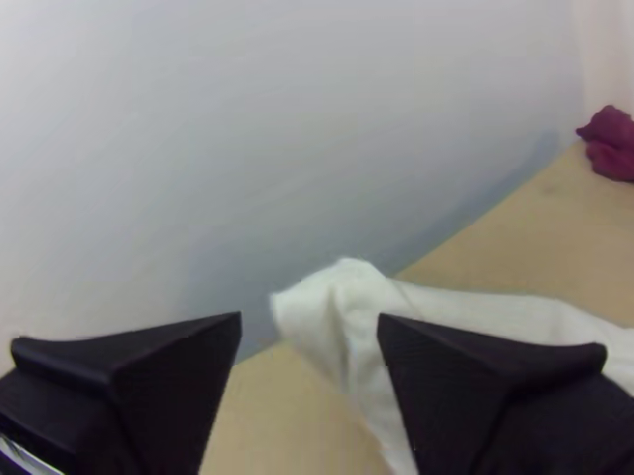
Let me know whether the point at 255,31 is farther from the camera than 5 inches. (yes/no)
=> yes
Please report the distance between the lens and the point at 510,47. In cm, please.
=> In this image, the depth of the point at 510,47 is roughly 40.4 centimetres.
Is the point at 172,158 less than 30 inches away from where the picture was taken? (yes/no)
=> yes
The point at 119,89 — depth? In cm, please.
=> Looking through the camera, the point at 119,89 is about 24.5 centimetres away.
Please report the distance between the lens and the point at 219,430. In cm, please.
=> The camera is separated from the point at 219,430 by 23.2 centimetres.
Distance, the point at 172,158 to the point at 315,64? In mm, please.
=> In the real scene, the point at 172,158 and the point at 315,64 are separated by 198 millimetres, point to point.
